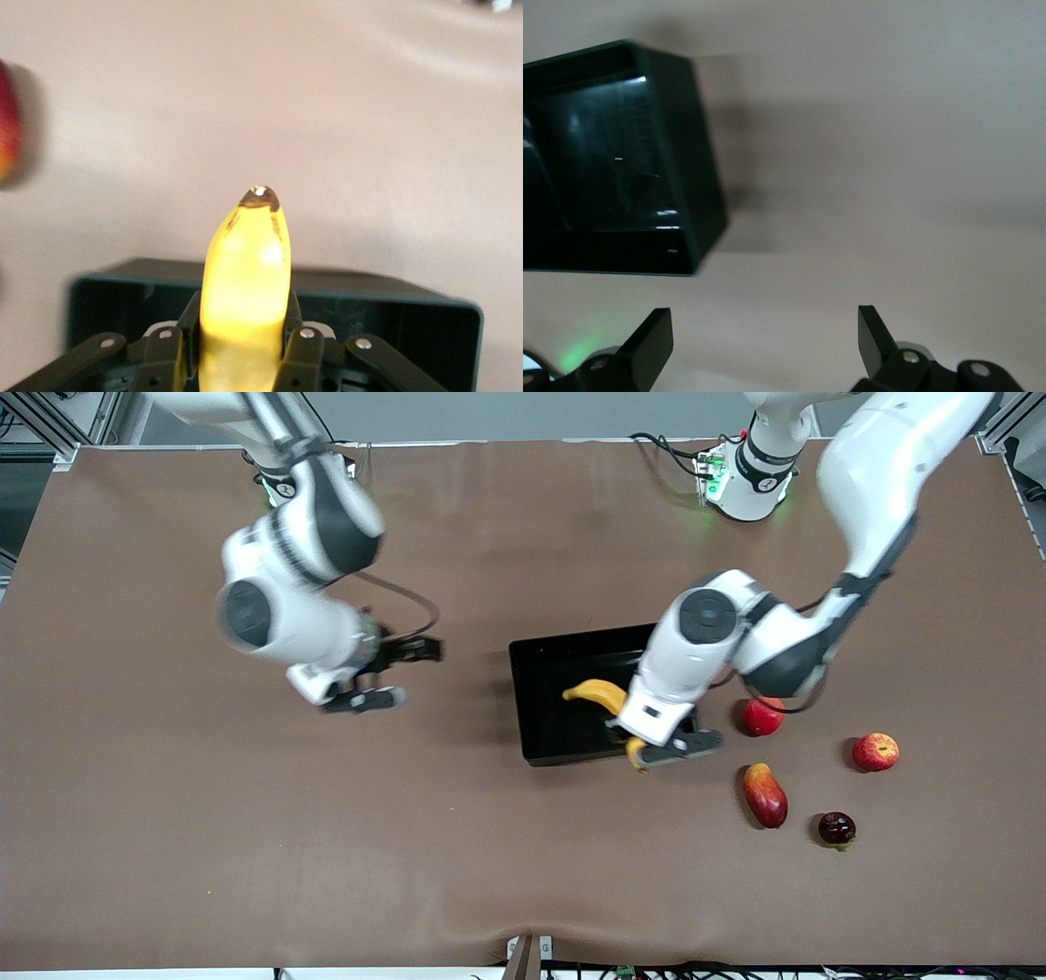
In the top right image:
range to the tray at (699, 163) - 35.4 centimetres
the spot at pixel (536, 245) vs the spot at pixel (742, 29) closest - The spot at pixel (742, 29)
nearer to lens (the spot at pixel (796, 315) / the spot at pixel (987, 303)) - The spot at pixel (987, 303)
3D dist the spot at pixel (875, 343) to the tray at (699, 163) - 28.6 centimetres
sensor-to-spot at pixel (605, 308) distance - 57.2 centimetres
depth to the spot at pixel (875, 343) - 11.7 centimetres
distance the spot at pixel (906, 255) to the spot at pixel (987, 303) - 11.0 centimetres
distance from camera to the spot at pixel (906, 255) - 37.8 centimetres
